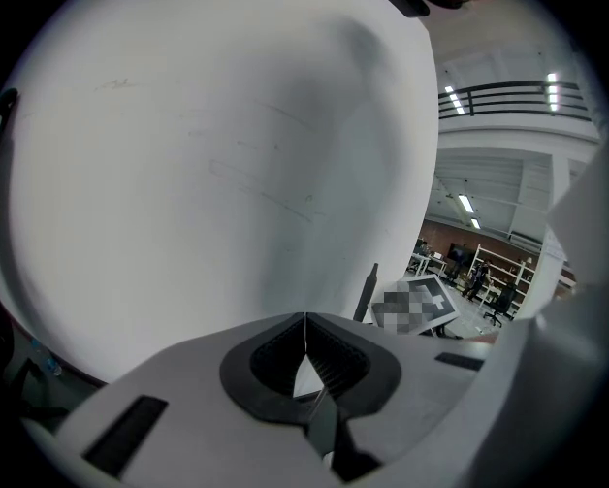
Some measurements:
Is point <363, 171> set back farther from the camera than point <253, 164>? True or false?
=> True
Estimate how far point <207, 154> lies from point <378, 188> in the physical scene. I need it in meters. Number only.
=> 0.320
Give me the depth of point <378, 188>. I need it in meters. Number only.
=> 0.285
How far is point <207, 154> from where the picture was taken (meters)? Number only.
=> 0.161
